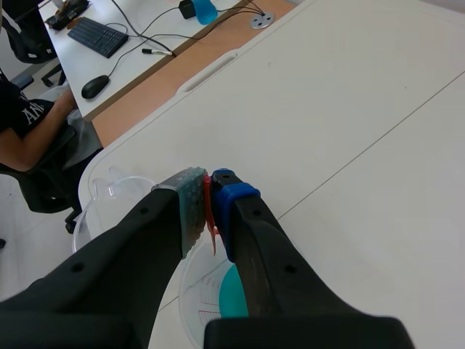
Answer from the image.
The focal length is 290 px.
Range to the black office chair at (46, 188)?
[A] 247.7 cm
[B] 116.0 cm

B

